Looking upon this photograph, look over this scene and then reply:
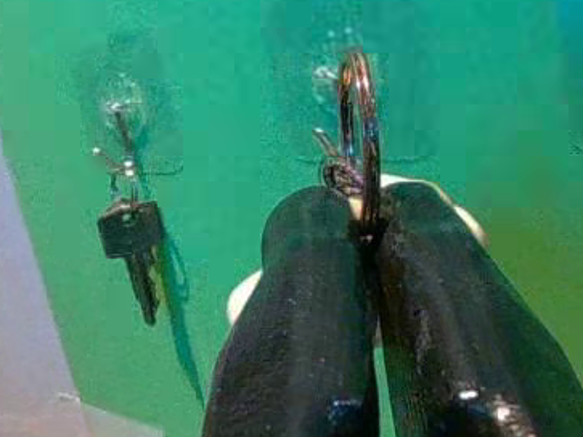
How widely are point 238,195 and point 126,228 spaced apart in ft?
0.17

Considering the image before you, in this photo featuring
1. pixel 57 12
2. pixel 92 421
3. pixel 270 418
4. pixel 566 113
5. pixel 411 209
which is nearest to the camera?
pixel 270 418

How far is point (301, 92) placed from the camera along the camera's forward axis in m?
0.22

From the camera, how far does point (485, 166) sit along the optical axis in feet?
0.63

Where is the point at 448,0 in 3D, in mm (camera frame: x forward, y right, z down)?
(180, 45, -62)

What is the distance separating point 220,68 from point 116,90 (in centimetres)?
5.8

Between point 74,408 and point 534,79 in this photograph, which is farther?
point 74,408

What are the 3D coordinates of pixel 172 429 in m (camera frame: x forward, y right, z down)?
(0.333, -0.059, 0.104)

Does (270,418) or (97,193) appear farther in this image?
(97,193)

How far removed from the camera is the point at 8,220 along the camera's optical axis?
0.36m

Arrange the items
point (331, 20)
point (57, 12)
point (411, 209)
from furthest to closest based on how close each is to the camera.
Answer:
point (57, 12) → point (331, 20) → point (411, 209)

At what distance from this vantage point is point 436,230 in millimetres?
81

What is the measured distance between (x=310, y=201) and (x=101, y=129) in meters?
0.21

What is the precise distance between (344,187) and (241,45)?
0.14 m

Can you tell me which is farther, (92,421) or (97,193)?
(92,421)

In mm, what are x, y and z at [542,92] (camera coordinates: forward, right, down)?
(175, 69, -35)

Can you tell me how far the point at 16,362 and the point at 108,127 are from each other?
0.671 ft

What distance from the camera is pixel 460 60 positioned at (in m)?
0.18

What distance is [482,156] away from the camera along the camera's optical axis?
191mm

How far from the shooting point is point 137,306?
31.1 centimetres

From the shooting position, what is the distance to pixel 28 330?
38.8 centimetres

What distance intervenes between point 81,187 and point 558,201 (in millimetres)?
211

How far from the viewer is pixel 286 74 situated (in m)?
0.22
